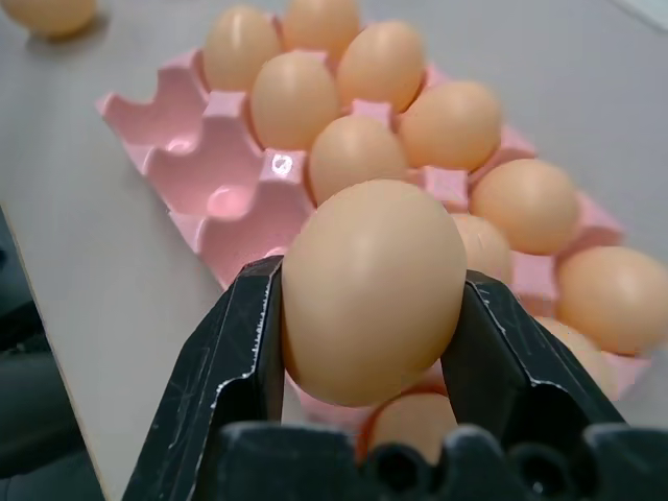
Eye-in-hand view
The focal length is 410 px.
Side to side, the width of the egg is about 34 mm.
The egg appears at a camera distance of 72 mm.
